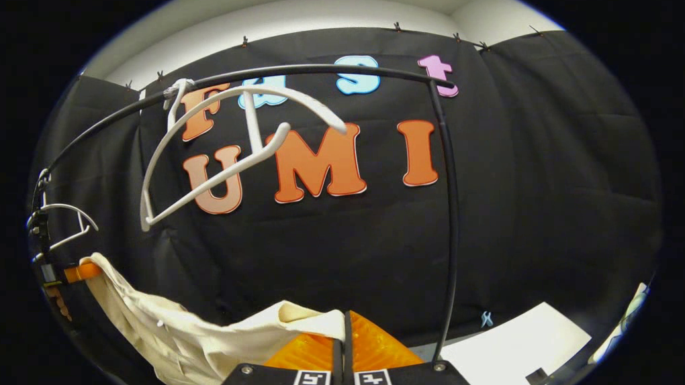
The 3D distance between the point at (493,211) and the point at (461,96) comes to 25 inches.
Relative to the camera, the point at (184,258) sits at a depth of 31 inches.
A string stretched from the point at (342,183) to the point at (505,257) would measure 37 inches.
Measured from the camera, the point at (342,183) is 32 inches away.
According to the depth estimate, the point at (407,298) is 34 inches from the camera.
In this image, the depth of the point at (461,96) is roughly 31 inches.
